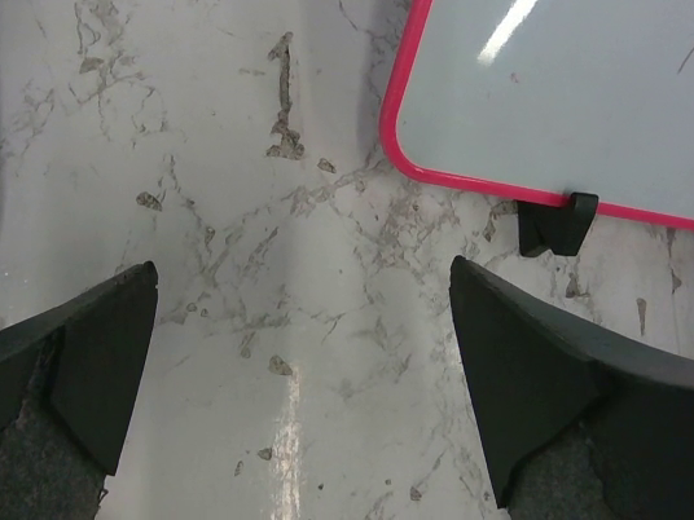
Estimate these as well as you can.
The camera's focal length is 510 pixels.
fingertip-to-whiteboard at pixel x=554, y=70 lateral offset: right: 0.105m
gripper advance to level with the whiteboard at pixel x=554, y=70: 0.098m
